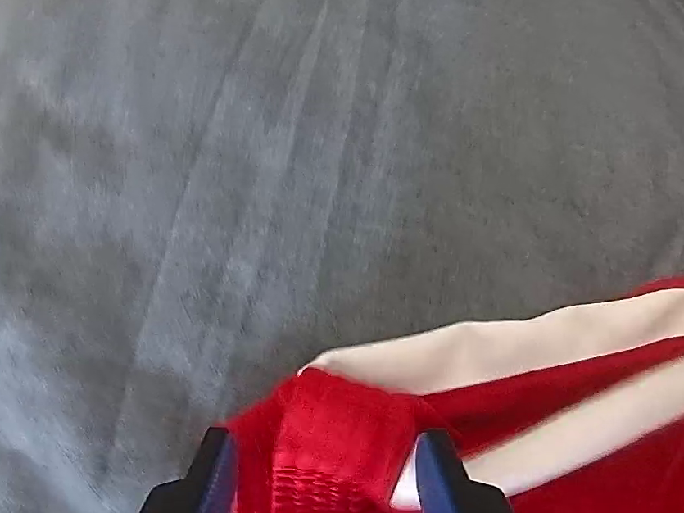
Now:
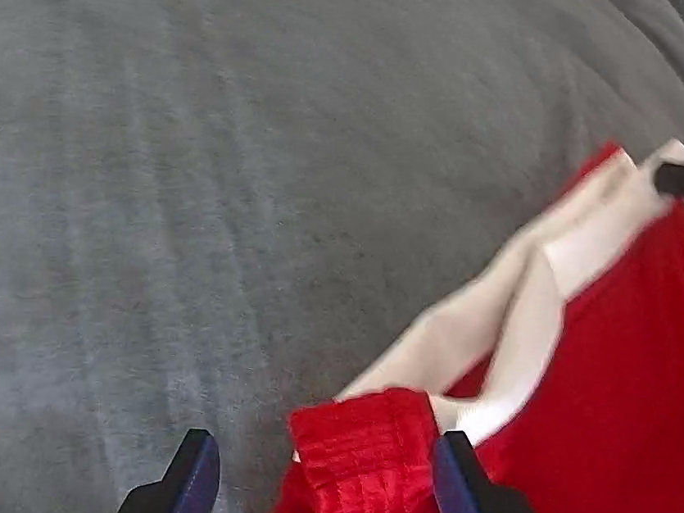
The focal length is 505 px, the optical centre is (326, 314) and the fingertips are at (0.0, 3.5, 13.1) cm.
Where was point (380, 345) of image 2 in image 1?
[413, 328]
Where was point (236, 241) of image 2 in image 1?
[340, 187]
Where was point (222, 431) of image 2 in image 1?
[253, 320]
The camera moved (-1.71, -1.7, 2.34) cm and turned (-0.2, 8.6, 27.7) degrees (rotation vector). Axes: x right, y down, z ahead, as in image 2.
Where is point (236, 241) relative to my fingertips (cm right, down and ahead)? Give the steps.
Same point in image 1: (340, 187)
Lens distortion: small
Corrected for the turn = (340, 187) rotated by (0.2, -8.6, -27.7) degrees = (204, 210)
Shift in x = 204 - 236 = -32 px
Pixels from centre = 204 - 326 = -122 px
Depth = (focal length * move right - pixels from centre * move ahead) / shift = (505 * (-1.71) - (-122) * 2.34) / (-32) = (-863.55 - (-285.48)) / (-32) = -578.07 / (-32) = 18.1 cm
Right of the camera = (x - centre x) * depth / focal length = (236 - 326) * 18.1 / 505 = -3.2 cm
Down from the camera = (y - centre y) * depth / focal length = (241 - 314) * 18.1 / 505 = -2.6 cm
From the fingertips = (right, down, depth) - fingertips = (-3.2, -2.6, 18.1) - (0.0, 3.5, 13.1) = (-3.2, -6.1, 5.0) cm
Between the fingers? no
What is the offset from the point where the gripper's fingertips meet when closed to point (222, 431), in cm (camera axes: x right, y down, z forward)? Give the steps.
Same point in image 1: (253, 320)
Lens distortion: small
Corrected for the turn = (253, 320) rotated by (0.2, -8.6, -27.7) degrees = (188, 371)
Shift in y = 371 - 431 = -60 px
Pixels from centre = 371 - 314 = 57 px
Depth = (focal length * move down - pixels from centre * move ahead) / shift = (505 * (-1.7) - 57 * 2.34) / (-60) = (-858.5 - 133.38) / (-60) = -991.88 / (-60) = 16.5 cm
Right of the camera = (x - centre x) * depth / focal length = (222 - 326) * 16.5 / 505 = -3.4 cm
Down from the camera = (y - centre y) * depth / focal length = (431 - 314) * 16.5 / 505 = 3.8 cm
From the fingertips = (right, down, depth) - fingertips = (-3.4, 3.8, 16.5) - (0.0, 3.5, 13.1) = (-3.4, 0.3, 3.4) cm
Between the fingers? no
